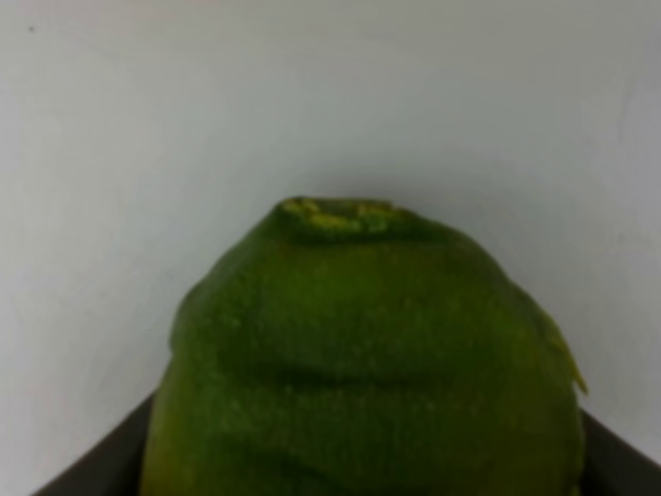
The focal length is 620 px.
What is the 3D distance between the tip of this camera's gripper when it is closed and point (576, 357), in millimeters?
53

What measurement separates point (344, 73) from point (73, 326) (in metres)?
0.08

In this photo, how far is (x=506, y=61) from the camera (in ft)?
0.43

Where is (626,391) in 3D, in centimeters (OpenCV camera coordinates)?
(6.5, 3.0, 13.8)

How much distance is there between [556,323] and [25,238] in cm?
11.3

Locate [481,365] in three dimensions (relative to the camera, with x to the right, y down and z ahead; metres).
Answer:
(0.020, 0.014, 0.080)

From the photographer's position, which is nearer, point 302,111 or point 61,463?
point 61,463

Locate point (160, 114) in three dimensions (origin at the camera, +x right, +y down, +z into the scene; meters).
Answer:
(-0.035, -0.028, 0.128)

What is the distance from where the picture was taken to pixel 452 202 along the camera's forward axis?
133 mm

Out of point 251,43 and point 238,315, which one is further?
point 251,43

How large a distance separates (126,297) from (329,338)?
66 mm

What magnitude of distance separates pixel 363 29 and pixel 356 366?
7.9 centimetres

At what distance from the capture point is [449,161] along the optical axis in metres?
0.13

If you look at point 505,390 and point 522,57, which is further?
point 522,57

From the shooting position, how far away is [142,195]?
0.13 metres

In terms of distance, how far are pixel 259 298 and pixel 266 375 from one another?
0.037ft

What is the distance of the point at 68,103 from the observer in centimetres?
12.7

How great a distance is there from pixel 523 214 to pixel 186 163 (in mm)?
72

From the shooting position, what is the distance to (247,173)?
0.13 meters

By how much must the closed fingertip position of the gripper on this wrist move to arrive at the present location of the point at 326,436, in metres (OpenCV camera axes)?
(-0.005, -0.009, -0.046)

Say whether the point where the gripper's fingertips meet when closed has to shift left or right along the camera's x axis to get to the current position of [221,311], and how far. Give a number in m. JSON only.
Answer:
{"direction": "left", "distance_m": 0.019}

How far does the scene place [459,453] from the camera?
75mm

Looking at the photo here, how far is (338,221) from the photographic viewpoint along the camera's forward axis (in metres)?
0.09

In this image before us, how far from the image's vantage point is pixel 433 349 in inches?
3.14
